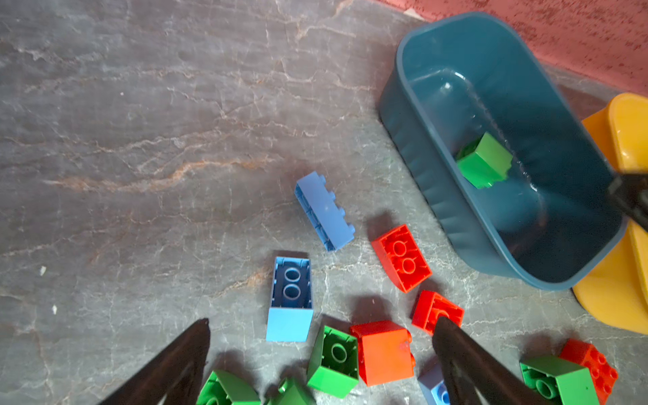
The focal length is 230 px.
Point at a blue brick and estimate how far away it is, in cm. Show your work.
Location: (316, 198)
Edges: (304, 177), (344, 245)
Apparent size = sqrt((344 - 304)^2 + (245 - 177)^2) = 79 px
Actual size ≈ 6.3 cm
Depth = focal length * actual size / apparent size = 230 * 6.3 / 79 = 18.3 cm
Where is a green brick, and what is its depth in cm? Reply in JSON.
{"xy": [561, 380], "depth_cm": 19.9}
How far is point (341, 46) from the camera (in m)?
0.277
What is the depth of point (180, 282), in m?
0.187
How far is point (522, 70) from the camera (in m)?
0.246
